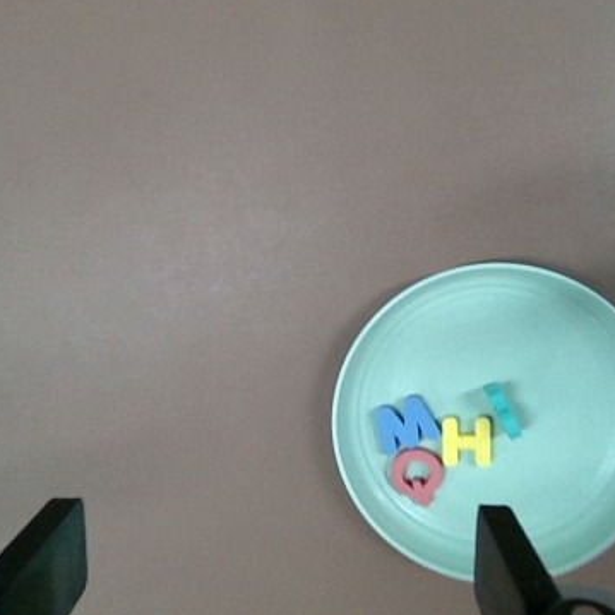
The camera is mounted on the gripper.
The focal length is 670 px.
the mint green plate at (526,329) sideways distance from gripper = right by 0.137 meters
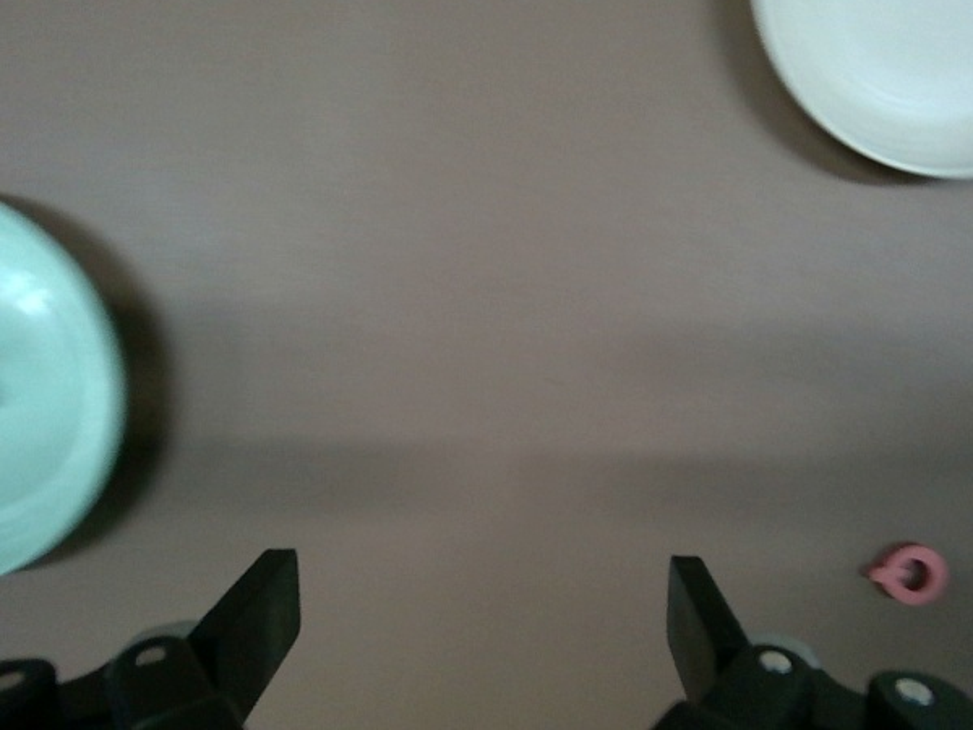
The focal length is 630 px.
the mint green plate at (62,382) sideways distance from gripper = left by 0.223 meters
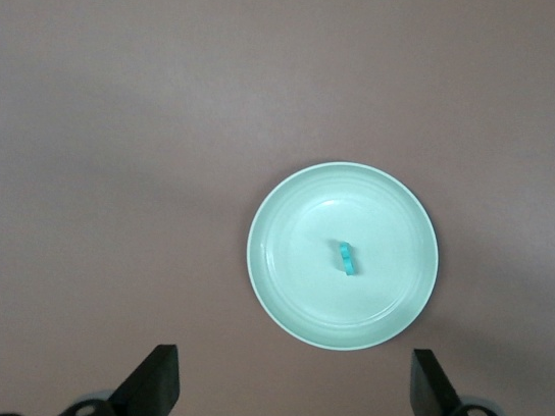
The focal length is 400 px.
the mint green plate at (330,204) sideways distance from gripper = right by 0.020 meters
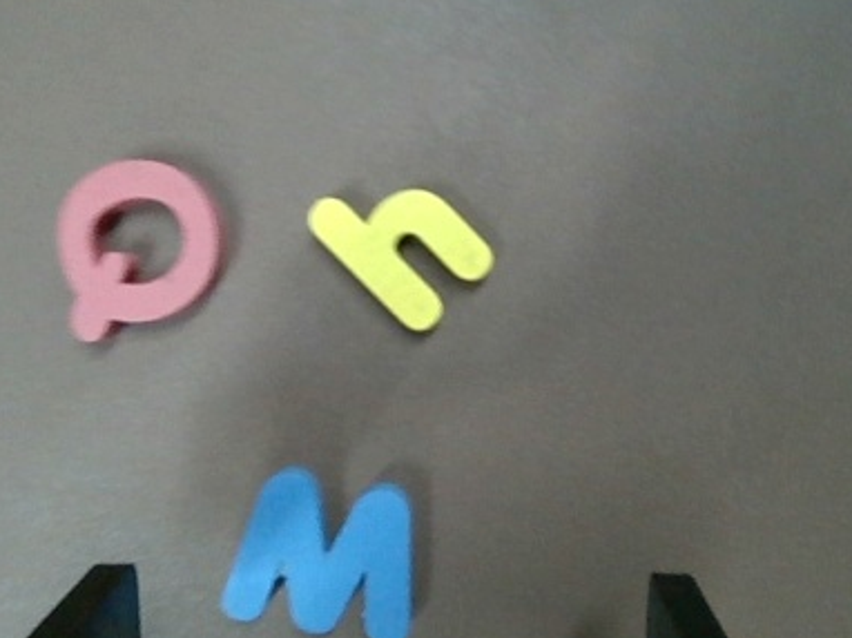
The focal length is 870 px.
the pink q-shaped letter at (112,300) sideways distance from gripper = left by 0.057 meters
